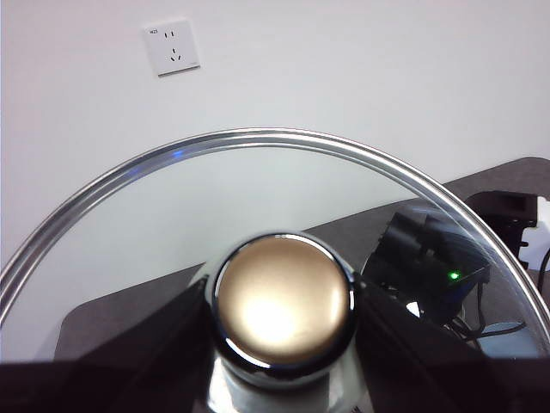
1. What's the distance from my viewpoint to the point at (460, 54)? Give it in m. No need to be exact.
0.98
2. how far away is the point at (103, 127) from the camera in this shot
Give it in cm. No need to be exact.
80
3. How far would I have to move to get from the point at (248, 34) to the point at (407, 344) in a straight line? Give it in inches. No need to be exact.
32
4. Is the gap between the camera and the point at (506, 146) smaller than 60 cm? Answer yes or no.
no
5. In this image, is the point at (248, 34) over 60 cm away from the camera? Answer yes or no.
yes
